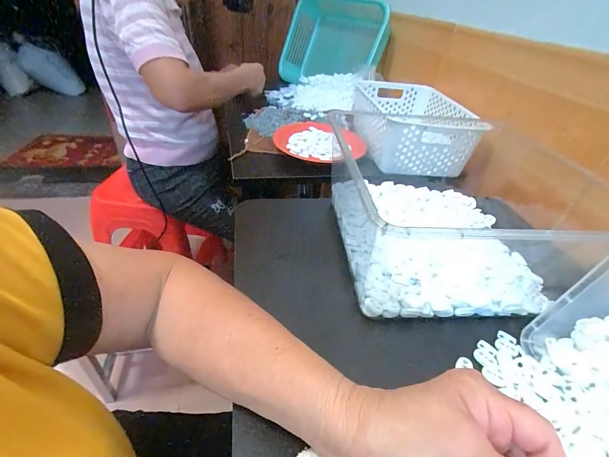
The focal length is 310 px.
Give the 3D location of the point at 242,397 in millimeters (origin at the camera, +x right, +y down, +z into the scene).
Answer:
(-47, 127, 233)

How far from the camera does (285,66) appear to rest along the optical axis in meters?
1.17

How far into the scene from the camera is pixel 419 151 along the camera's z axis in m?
0.59

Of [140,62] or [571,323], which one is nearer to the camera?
[571,323]

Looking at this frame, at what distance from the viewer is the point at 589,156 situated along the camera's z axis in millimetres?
463

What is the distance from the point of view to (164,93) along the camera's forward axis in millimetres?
652

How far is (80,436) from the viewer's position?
0.20 meters

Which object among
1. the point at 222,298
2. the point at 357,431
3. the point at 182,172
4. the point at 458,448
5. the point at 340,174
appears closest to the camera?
the point at 458,448

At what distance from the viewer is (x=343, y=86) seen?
3.195ft

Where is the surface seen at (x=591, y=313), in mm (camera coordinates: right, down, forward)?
(286, 85, 310)

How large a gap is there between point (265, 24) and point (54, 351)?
1034 millimetres

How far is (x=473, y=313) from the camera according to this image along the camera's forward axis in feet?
1.15

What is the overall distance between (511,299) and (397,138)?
1.160 ft

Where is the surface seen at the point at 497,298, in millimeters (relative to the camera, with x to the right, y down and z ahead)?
(226, 81, 363)

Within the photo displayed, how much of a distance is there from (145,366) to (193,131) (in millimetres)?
786

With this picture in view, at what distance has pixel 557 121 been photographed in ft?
1.66

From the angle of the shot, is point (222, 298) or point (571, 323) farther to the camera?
point (571, 323)

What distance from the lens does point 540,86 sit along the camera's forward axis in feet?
1.85

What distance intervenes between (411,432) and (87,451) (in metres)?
0.20

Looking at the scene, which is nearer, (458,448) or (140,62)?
(458,448)

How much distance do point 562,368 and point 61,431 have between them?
16.27 inches

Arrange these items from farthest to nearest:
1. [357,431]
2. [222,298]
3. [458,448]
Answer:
[222,298], [357,431], [458,448]

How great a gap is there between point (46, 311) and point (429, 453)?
9.65 inches
